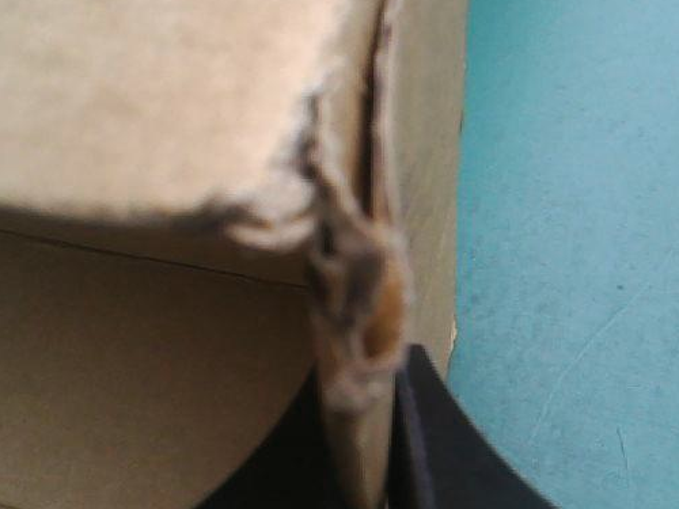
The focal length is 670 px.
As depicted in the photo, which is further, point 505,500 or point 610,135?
point 610,135

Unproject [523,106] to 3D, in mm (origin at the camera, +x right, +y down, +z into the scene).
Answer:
(77, -62, 276)

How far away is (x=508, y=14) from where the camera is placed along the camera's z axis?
0.30 meters

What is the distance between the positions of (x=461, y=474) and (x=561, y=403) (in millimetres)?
157

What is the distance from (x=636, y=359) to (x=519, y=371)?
3.9 centimetres

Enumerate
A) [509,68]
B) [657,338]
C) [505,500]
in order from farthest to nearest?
1. [509,68]
2. [657,338]
3. [505,500]

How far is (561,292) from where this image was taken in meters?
0.24

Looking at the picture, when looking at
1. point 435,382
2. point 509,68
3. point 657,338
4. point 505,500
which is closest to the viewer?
point 505,500

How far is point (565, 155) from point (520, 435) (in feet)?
0.36

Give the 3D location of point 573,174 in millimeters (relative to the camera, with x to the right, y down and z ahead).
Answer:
(92, -31, 259)

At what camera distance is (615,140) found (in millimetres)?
263

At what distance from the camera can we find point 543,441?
0.721 ft

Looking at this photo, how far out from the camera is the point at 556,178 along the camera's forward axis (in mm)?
260

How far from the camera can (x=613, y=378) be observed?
22.5 centimetres

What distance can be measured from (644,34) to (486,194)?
0.344 feet

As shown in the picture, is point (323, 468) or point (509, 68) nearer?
point (323, 468)

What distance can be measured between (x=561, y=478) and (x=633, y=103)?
0.497 feet

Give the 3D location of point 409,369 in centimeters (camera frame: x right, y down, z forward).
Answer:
(1.1, 1.8, 10.8)

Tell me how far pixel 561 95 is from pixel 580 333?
0.10 m

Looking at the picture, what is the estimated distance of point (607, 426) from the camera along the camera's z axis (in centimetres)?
21.9

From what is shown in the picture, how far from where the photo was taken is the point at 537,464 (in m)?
0.22

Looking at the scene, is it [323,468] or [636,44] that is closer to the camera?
[323,468]

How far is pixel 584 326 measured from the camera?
0.23 m
